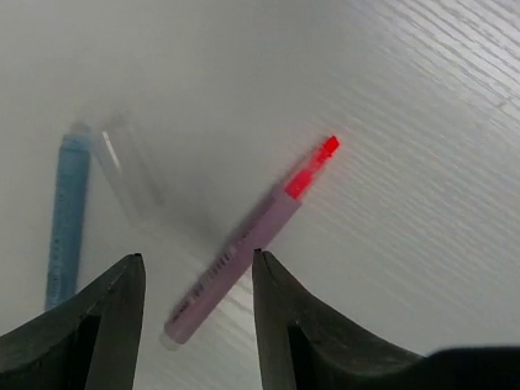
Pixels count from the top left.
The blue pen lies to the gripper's left.
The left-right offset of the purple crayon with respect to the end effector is 1.6 centimetres to the right.
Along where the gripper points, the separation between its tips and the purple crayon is 2.6 centimetres.
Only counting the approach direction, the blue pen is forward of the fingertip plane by 4.0 centimetres.
